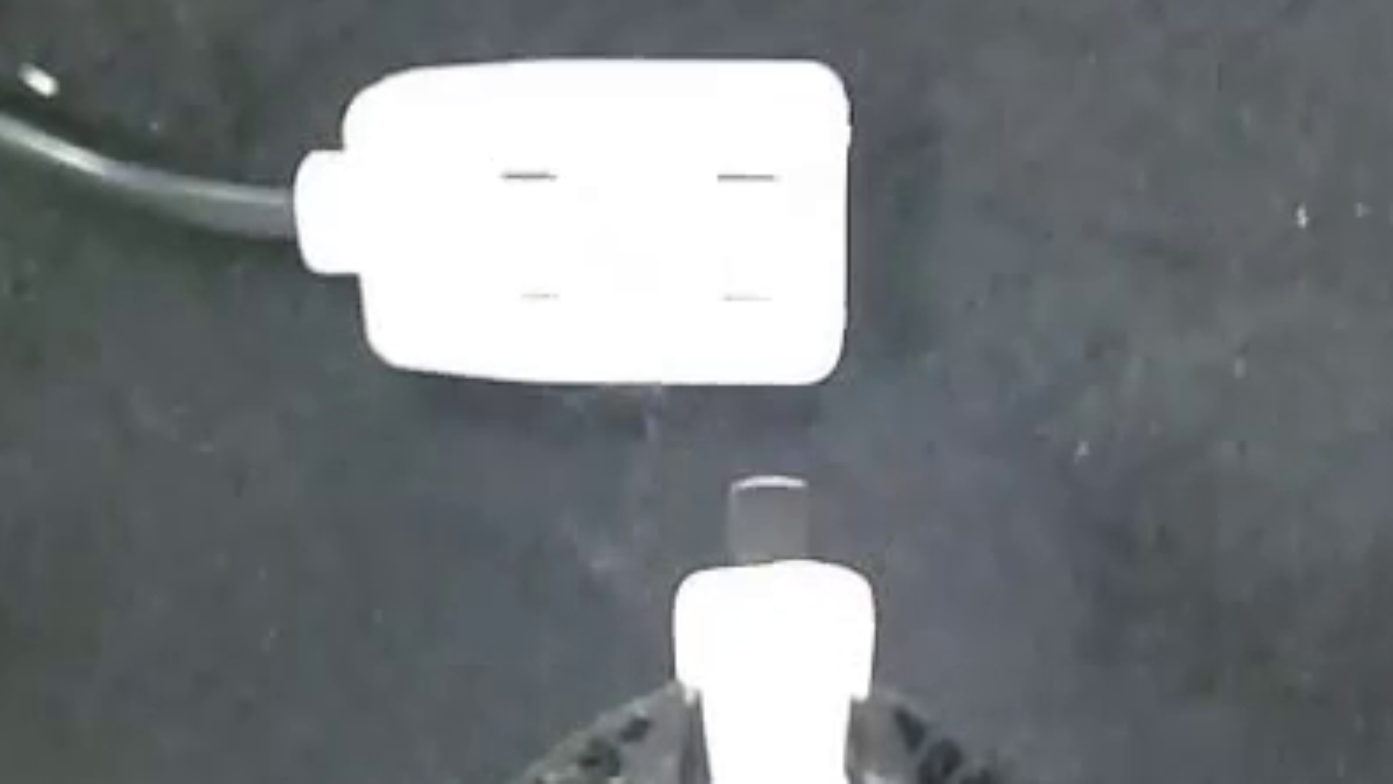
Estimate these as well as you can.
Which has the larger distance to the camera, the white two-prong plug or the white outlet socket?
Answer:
The white outlet socket
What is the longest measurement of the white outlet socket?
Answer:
About 58 millimeters
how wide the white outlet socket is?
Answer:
About 33 millimeters
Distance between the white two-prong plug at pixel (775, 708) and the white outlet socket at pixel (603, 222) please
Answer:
About 61 millimeters
